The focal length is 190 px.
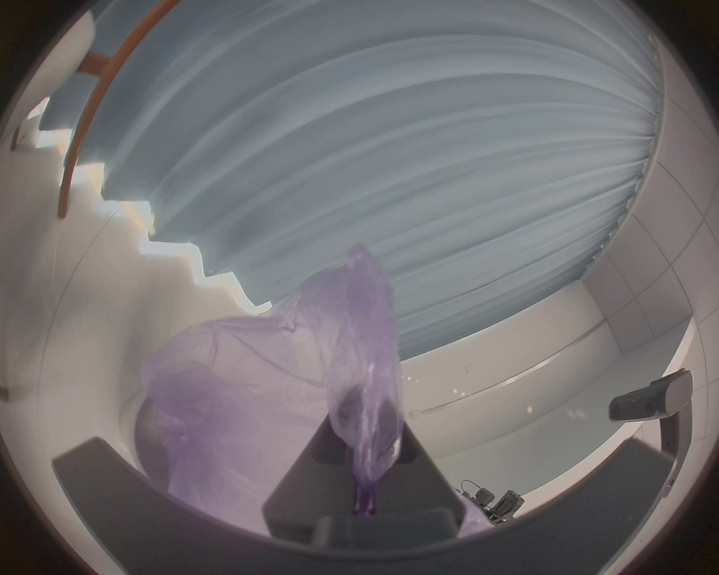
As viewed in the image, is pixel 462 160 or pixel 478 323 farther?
pixel 478 323

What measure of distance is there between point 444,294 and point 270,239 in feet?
2.960

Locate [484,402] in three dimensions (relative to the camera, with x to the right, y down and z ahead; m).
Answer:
(1.238, 1.119, 1.546)

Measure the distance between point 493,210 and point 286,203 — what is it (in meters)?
0.696

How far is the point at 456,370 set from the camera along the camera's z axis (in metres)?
1.761

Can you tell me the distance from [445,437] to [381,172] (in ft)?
7.499

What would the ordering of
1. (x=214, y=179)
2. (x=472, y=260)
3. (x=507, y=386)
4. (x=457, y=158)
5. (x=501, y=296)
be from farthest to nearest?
(x=507, y=386)
(x=501, y=296)
(x=472, y=260)
(x=457, y=158)
(x=214, y=179)

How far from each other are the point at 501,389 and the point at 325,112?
2.338 m

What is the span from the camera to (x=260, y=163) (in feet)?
1.113

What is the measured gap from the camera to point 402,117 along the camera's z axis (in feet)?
1.164

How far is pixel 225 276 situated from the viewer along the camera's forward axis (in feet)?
2.142

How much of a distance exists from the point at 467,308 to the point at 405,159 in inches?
42.96

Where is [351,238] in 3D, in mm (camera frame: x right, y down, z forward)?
(-24, -165, 619)

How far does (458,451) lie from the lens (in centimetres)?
147.5

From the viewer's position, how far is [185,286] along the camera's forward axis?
1.573 feet

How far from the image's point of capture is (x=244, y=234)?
49.7 cm

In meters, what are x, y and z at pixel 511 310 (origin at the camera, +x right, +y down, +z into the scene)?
(1.425, 0.199, 1.525)

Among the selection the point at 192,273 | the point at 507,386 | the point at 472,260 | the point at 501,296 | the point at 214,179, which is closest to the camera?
the point at 214,179

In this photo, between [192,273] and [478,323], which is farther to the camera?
[478,323]

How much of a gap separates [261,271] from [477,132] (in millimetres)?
818

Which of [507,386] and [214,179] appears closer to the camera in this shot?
[214,179]

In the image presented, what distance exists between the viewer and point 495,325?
5.731 feet

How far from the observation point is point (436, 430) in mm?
1629
